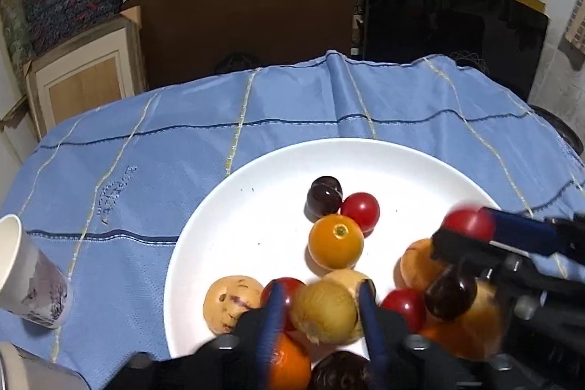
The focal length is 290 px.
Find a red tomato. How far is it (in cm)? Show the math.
Position in the image: (361, 207)
Opposite edges: (348, 196), (377, 222)
Size in the image = √((377 - 348)² + (222 - 196)²) = 39 px
Actual size ≈ 2.8 cm
Distance = focal length × actual size / size in the image = 290 × 2.8 / 39 = 20.8 cm
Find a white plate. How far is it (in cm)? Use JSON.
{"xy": [250, 227], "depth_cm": 21.4}
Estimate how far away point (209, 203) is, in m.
0.197
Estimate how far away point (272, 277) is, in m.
0.195
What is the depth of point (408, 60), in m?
1.015
